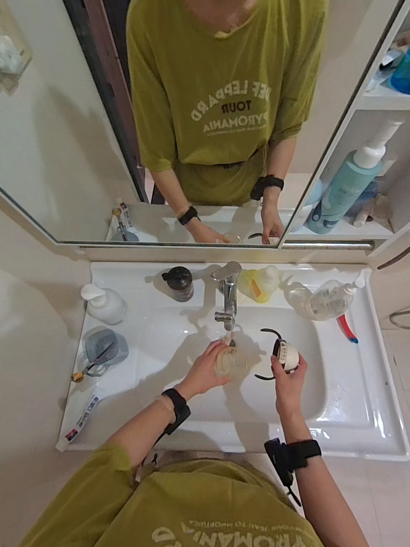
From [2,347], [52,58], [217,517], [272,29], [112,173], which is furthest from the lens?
[112,173]

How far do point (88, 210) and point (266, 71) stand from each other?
56.4cm

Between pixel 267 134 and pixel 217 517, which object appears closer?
pixel 217 517

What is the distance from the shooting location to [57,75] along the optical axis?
54.1cm

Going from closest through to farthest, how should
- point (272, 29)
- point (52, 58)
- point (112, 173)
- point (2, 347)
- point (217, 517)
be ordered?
point (217, 517) < point (2, 347) < point (272, 29) < point (52, 58) < point (112, 173)

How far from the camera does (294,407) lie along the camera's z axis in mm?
466

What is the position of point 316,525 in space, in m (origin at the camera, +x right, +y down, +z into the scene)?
(0.169, 0.381, 0.358)

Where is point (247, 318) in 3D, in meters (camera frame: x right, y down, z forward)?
(0.137, 0.146, 0.760)

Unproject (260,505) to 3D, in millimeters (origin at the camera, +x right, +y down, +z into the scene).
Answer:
(76, 319, 324)

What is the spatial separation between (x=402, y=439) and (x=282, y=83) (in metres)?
0.857

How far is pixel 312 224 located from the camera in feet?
1.296

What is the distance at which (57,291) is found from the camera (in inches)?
21.98

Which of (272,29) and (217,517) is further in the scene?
(272,29)

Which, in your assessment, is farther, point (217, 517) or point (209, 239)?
point (209, 239)

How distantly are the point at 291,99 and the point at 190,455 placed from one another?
0.912m

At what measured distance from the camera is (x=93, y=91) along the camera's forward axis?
68.7 centimetres

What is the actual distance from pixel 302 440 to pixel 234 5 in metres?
0.796

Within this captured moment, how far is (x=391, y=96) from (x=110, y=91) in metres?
0.836

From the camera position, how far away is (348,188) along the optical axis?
307 mm

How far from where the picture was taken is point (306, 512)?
0.374 meters

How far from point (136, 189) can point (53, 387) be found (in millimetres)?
814

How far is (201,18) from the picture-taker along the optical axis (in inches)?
17.48

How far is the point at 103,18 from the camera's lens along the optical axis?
1.151 metres
